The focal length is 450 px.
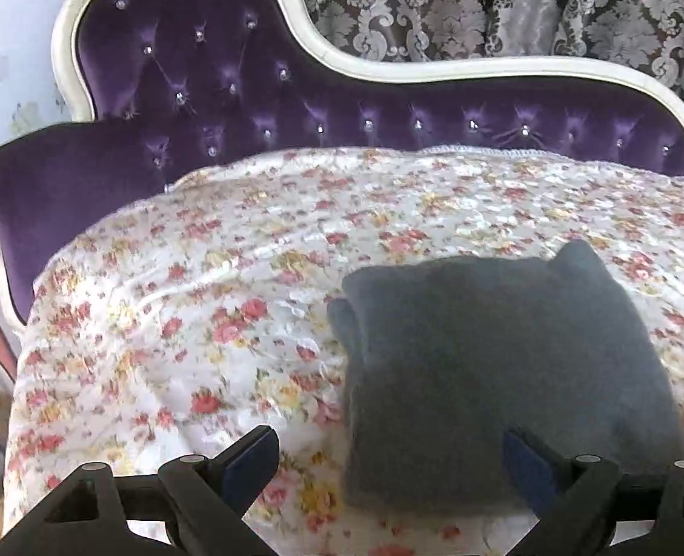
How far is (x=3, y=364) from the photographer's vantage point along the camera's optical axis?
0.70 meters

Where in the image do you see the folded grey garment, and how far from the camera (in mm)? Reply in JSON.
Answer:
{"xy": [506, 375], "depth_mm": 219}

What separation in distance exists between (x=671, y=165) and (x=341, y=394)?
779 mm

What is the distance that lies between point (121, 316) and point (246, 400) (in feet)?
0.73

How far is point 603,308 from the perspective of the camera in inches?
10.37

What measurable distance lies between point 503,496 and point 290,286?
259 mm

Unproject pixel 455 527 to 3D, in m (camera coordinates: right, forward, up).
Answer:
(0.051, 0.183, -0.116)

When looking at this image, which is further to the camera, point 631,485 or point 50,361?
point 50,361

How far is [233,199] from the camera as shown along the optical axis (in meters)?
0.61

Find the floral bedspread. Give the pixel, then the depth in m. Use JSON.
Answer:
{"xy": [166, 302], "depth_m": 0.400}

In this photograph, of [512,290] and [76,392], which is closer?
[512,290]

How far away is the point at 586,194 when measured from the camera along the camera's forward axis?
0.56 m

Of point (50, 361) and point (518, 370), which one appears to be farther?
point (50, 361)

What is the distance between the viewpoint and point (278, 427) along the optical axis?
0.25 metres

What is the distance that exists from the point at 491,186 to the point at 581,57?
0.36 m

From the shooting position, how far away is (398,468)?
0.18 m

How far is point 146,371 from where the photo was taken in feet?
0.99

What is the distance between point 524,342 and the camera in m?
0.24

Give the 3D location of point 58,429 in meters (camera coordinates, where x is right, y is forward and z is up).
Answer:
(-0.213, 0.271, -0.102)
